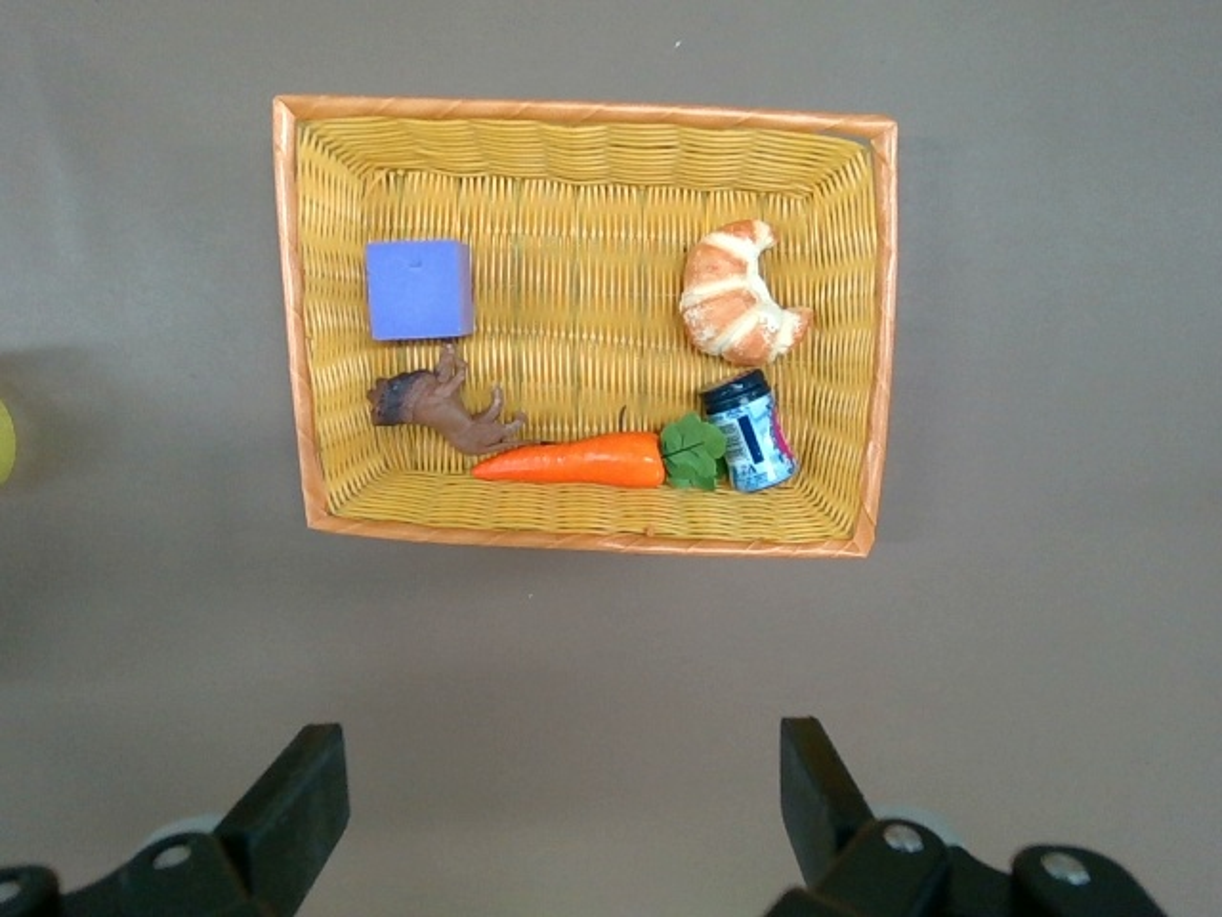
> Lit by the same flash from equal distance, which of the basket near 579,205 or the purple cube near 417,277 would block less of the light?
the purple cube
> If the purple cube near 417,277 tows the croissant behind it, which way is the pair heading in the image, left or right?
left
> Could a hand that only just wraps around the basket near 579,205 manage to wrap around the purple cube near 417,277?
yes
> If a tool sweeps the purple cube near 417,277 rightward in the camera image, does the purple cube near 417,277 get closer to the croissant?
yes
